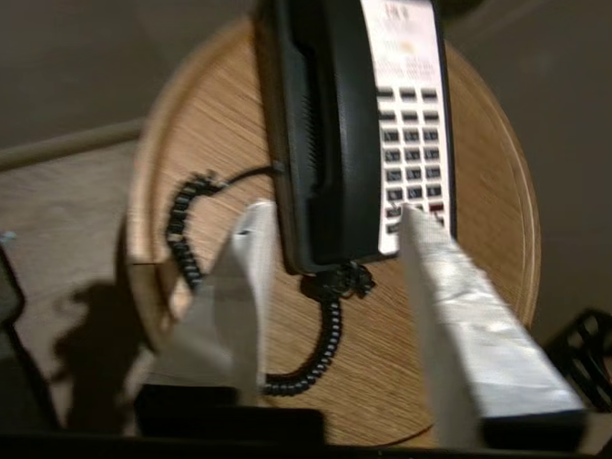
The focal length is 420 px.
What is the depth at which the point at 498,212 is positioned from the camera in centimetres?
43.4

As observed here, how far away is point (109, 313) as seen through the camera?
84.9 cm

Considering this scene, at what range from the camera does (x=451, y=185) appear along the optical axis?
356mm

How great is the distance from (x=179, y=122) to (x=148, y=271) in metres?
0.108

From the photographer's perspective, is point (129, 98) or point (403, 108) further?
point (129, 98)

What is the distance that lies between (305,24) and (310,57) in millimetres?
21

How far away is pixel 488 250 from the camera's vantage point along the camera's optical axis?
0.424 m

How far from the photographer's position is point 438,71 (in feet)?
1.132

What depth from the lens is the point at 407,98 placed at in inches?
12.99

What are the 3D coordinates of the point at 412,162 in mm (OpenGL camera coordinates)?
(87, 54, -336)

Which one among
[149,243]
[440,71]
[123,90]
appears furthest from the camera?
[123,90]

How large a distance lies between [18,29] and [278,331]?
36.6 centimetres

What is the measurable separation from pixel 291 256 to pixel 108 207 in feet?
2.244

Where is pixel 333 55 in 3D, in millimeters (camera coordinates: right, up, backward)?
(17, 111, -264)

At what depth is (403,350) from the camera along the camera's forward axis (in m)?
0.374

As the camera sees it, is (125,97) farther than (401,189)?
Yes

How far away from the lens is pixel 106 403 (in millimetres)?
838

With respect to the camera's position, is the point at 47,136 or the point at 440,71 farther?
the point at 47,136

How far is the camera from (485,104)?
432mm

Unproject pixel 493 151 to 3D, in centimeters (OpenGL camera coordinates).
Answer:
(19.8, 8.2, -43.8)

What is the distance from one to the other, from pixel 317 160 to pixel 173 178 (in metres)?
0.102

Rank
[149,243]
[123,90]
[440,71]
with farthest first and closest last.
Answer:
[123,90] > [440,71] > [149,243]

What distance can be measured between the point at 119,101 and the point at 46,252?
37.0 cm
